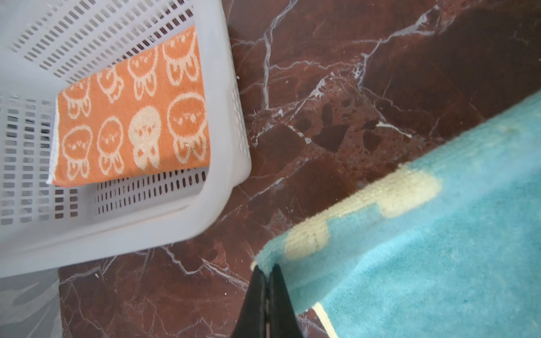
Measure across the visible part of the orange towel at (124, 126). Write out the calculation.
Actual span: about 12.8 cm
Endpoints: (115, 65), (133, 176)
Span in the image = sqrt((133 - 115)^2 + (176 - 65)^2) = 112 px
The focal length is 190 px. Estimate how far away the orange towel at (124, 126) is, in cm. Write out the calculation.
Distance = focal length * actual span / span in the image = 190 * 12.8 / 112 = 21.7 cm
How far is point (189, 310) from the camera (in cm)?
21.0
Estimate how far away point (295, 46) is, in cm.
19.6
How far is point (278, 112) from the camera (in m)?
0.20
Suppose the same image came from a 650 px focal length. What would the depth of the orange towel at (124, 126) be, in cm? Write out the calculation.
Distance = focal length * actual span / span in the image = 650 * 12.8 / 112 = 74.3 cm
